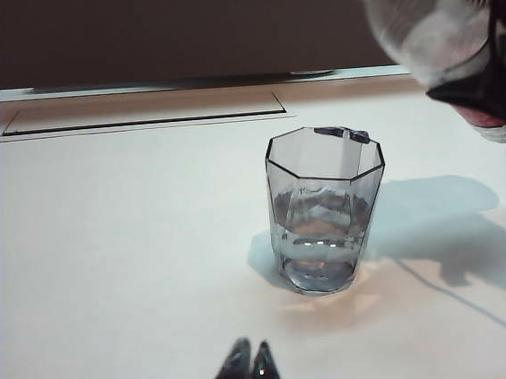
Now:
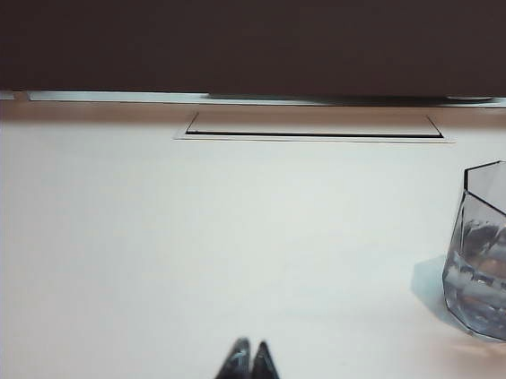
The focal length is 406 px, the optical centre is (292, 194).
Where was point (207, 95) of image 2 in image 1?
[31, 90]
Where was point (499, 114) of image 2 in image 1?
[337, 85]
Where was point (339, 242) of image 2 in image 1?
[179, 229]
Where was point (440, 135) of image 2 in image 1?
[284, 110]
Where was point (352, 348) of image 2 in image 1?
[186, 332]
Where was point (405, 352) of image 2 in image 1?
[239, 324]
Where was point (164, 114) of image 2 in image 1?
out of view
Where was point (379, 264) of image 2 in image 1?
[219, 244]
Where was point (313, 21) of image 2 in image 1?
[137, 1]
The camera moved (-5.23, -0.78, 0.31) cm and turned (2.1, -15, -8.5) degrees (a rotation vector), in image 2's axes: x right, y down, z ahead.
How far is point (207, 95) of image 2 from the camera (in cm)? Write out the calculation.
In image 1: (31, 90)
Lens distortion: small
Corrected for the turn = (31, 90) rotated by (-2.1, 15, 8.5) degrees = (178, 91)
Shift in x = 178 - 207 = -29 px
Pixels from centre = 178 - 292 = -114 px
Depth = (focal length * move right - pixels from centre * move ahead) / shift = (406 * (-5.23) - (-114) * 0.31) / (-29) = (-2123.38 - (-35.34)) / (-29) = -2088.04 / (-29) = 72.0 cm
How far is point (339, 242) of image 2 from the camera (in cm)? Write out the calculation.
In image 1: (179, 229)
Lens distortion: small
Corrected for the turn = (179, 229) rotated by (-2.1, 15, 8.5) degrees = (283, 234)
Shift in x = 283 - 339 = -56 px
Pixels from centre = 283 - 292 = -9 px
Depth = (focal length * move right - pixels from centre * move ahead) / shift = (406 * (-5.23) - (-9) * 0.31) / (-56) = (-2123.38 - (-2.79)) / (-56) = -2120.59 / (-56) = 37.9 cm
